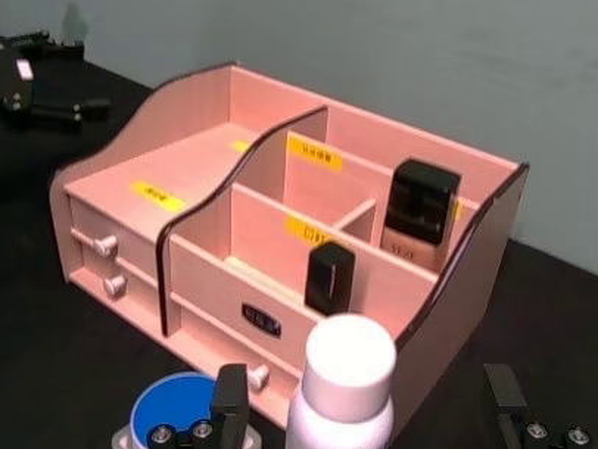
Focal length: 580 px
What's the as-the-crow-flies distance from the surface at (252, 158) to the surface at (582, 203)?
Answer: I get 312 mm.
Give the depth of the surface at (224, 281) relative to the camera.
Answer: I'd estimate 352 mm.
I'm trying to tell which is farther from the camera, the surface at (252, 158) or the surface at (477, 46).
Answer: Probably the surface at (477, 46).
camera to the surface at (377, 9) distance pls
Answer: Its depth is about 564 mm.
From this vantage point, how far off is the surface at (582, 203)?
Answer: Close to 515 mm.
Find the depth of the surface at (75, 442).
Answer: It's about 347 mm away.
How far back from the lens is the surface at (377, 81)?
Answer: Around 598 mm.
